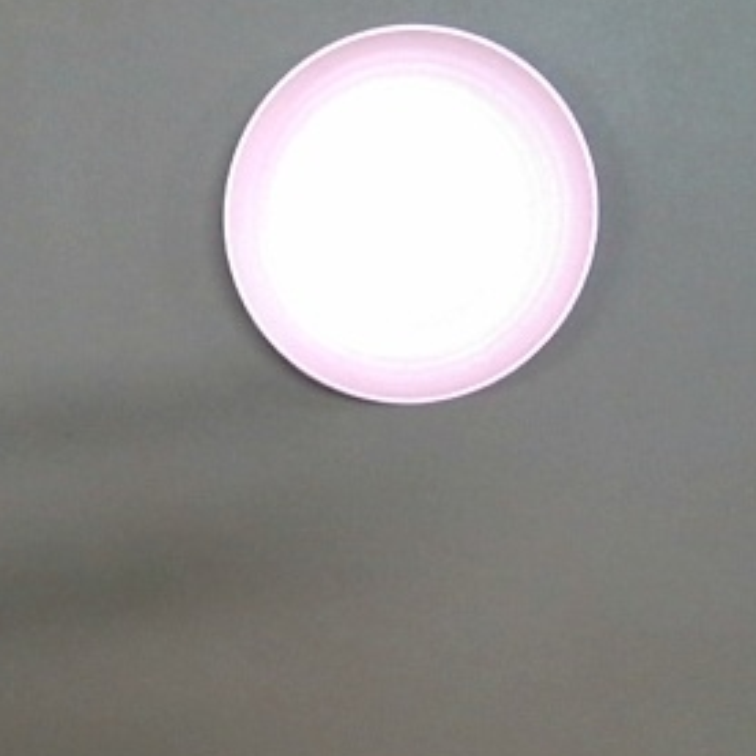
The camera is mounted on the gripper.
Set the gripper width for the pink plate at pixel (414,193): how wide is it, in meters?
The span of the pink plate at pixel (414,193) from edge to edge is 0.195 meters.
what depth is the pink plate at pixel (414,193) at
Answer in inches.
The estimated depth of the pink plate at pixel (414,193) from the camera is 22.4 inches.
